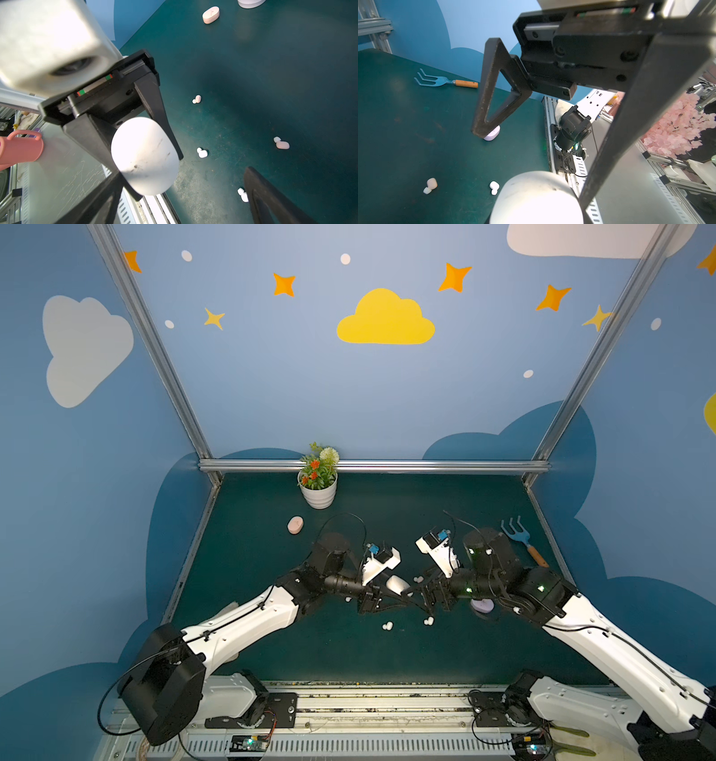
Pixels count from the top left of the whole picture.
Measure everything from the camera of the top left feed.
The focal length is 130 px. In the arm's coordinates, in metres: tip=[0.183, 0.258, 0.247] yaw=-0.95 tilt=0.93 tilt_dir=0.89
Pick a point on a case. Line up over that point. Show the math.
Case: pixel (144, 160)
Going straight down, the gripper lands at: (179, 173)
Error right in the picture ≈ -0.019 m
Error up in the picture ≈ 0.008 m
Picture right, in the arm's axes = (cos(yaw), sin(yaw)) = (cos(-0.95), sin(-0.95)) = (0.582, -0.813)
Picture up, in the arm's axes = (-sin(yaw), cos(yaw)) = (0.813, 0.582)
Move = error right × picture right + error up × picture up = -0.019 × (0.582, -0.813) + 0.008 × (0.813, 0.582) = (-0.005, 0.020) m
Target = tip + move = (0.183, 0.258) + (-0.005, 0.020) = (0.178, 0.278) m
Distance to move = √((-0.005)² + 0.020²) = 0.021 m
Lined up before the move (within 0.02 m)? 0.021 ≥ 0.02, so no
